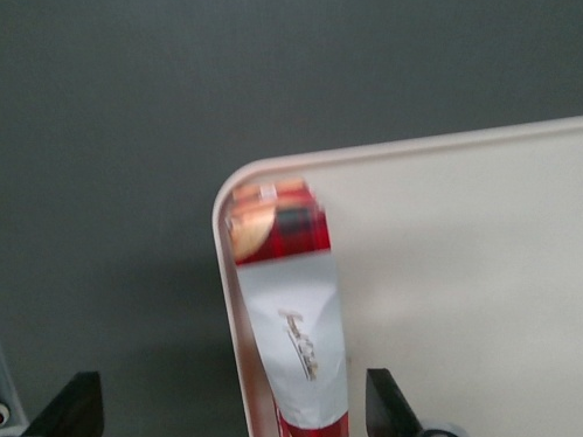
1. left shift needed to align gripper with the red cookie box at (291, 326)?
No.
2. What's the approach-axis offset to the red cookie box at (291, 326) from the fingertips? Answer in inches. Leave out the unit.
0.9
